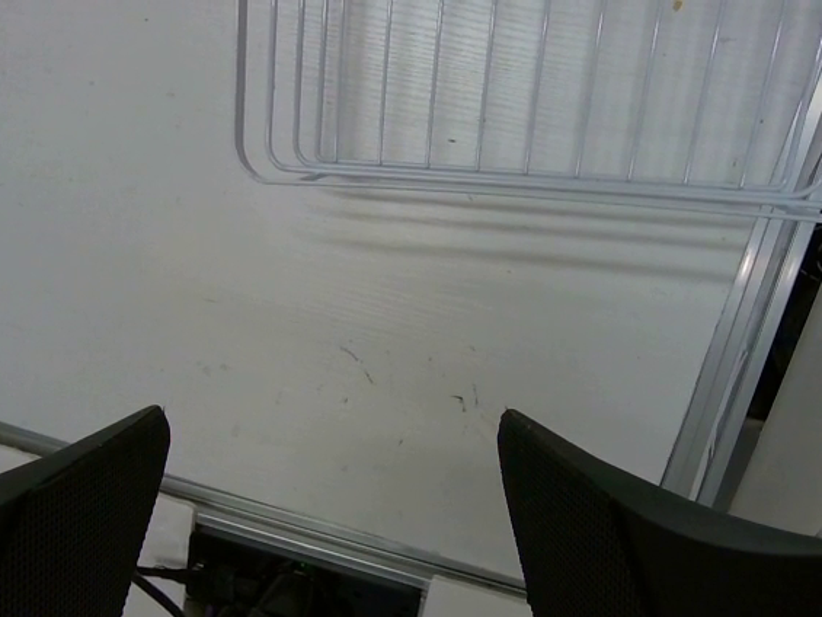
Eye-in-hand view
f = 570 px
If the hand keeps moving straight where it points, how far until the fingertips are level with the dish rack @ x=652, y=102?
a: 42.8 cm
b: 72.1 cm
c: 15.1 cm
d: 25.4 cm
-> d
Side of the dish rack @ x=652, y=102 with respect to the end effector: left or right?
a: right
b: left
-> a
